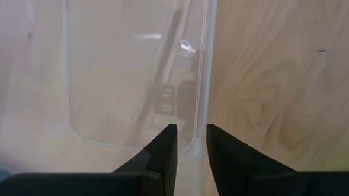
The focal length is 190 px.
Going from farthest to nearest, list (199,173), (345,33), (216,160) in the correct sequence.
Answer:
1. (199,173)
2. (345,33)
3. (216,160)

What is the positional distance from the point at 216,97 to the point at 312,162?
8.6 centimetres

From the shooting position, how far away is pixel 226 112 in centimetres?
15.0

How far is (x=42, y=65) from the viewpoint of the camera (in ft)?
0.57

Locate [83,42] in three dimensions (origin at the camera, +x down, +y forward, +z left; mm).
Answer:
(-48, 164, 78)

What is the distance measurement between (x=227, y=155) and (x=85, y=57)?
146mm

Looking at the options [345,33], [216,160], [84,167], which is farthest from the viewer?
[84,167]

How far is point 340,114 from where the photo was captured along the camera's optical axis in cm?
13.4

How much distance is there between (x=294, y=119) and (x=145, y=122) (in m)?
0.12

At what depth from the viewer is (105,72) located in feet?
0.54

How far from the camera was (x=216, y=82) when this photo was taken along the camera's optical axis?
14.7 centimetres

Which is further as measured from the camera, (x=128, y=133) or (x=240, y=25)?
(x=128, y=133)

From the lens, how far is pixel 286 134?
0.470 feet

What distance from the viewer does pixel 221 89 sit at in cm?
14.7

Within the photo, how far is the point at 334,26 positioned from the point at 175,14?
0.11 meters

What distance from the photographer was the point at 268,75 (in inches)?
5.48

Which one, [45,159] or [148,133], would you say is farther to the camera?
[45,159]

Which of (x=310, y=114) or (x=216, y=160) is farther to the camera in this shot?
(x=310, y=114)

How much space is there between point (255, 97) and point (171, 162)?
9.6 centimetres

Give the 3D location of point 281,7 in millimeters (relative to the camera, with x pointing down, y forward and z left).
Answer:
(-62, 130, -73)

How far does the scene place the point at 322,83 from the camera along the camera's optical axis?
0.436 feet

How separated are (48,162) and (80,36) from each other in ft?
0.42

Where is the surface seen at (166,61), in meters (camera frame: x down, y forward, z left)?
(-0.029, 0.152, 0.006)
